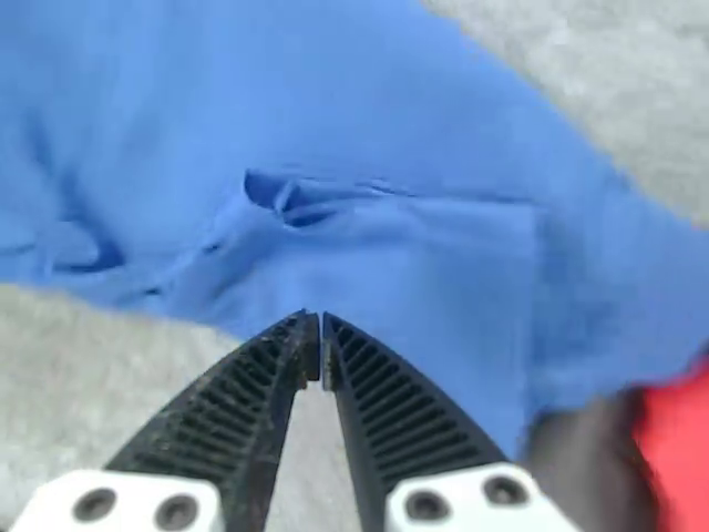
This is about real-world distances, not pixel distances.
From the point at (286, 63) to the point at (95, 263) it is 9.8 centimeters.
In this photo, of the point at (511, 53) and the point at (470, 369), the more distant one is the point at (470, 369).
From the look of it, the point at (95, 263) is 18.0 centimeters from the camera.
Seen from the camera, the point at (286, 63) lies at a depth of 14.9 centimeters.
The distance from the camera to the point at (440, 441) comes out to 8.8 centimeters.
The camera sees the point at (279, 486) at a depth of 23.1 centimeters.
From the lens, the point at (201, 122) is about 15.7 centimeters away.
